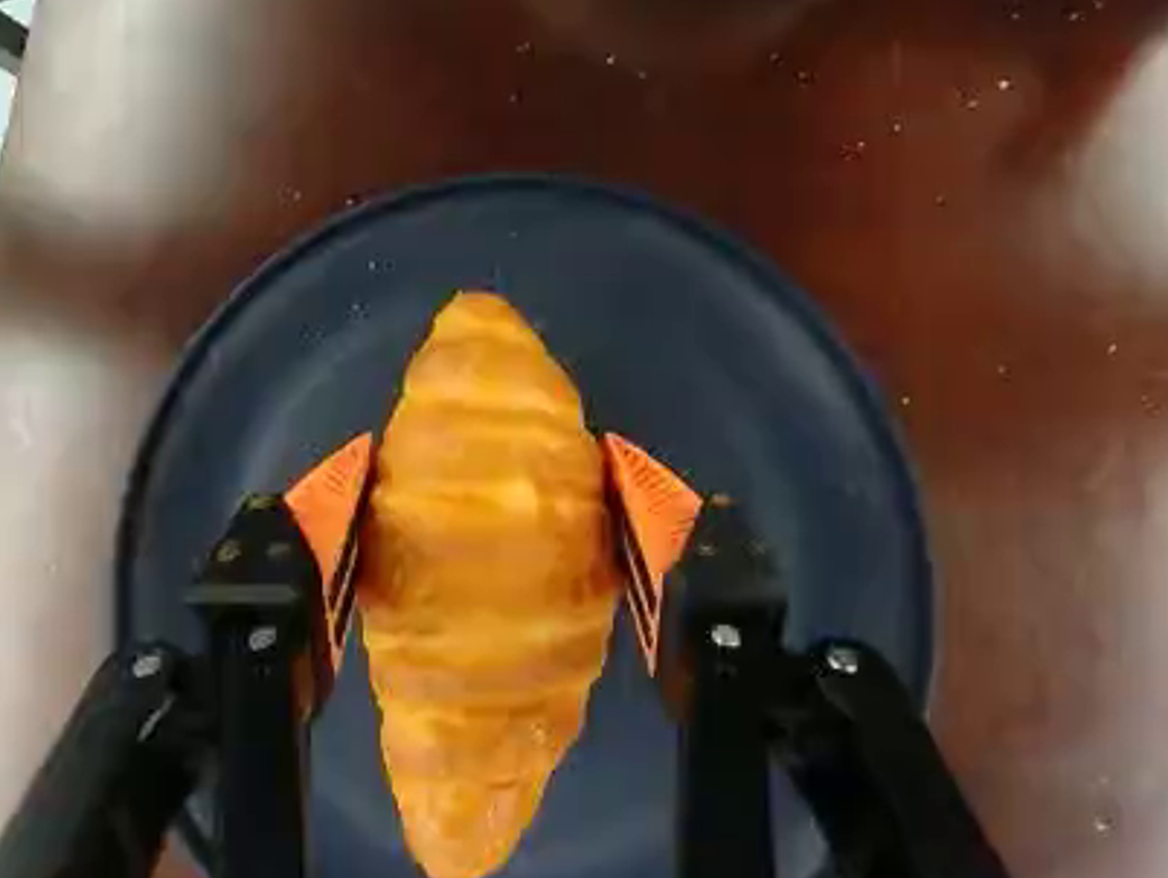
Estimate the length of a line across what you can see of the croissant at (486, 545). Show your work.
Real span ≈ 14.3 cm
Endpoints: (486, 295), (486, 873)
Span in the image = 873 - 295 = 578 px
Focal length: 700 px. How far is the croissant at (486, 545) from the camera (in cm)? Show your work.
Depth = focal length * real span / span in the image = 700 * 14.3 / 578 = 17.3 cm
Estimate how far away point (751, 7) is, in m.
0.262
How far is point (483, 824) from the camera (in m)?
0.160
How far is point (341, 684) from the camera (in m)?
0.229
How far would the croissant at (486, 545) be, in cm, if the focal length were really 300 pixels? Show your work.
Depth = focal length * real span / span in the image = 300 * 14.3 / 578 = 7.4 cm
